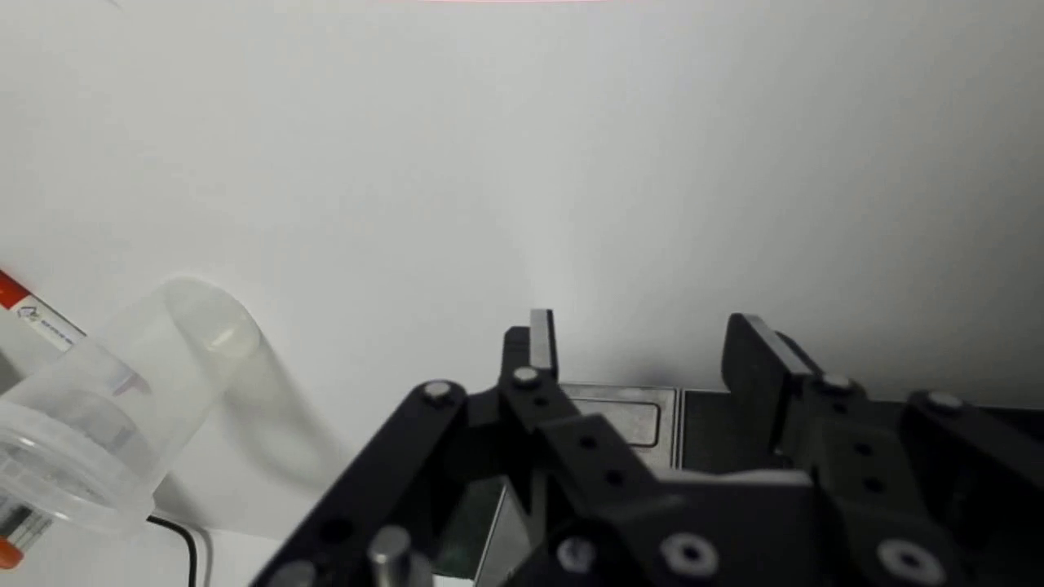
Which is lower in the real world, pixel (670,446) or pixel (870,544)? pixel (670,446)
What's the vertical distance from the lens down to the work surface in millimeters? 225 mm
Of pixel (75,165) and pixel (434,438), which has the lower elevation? pixel (75,165)
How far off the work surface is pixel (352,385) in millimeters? 0 mm
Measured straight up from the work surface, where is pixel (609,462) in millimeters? 170 mm
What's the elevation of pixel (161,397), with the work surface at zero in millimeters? 74 mm
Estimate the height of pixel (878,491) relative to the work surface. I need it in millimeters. 165 mm
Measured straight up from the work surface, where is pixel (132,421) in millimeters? 96 mm
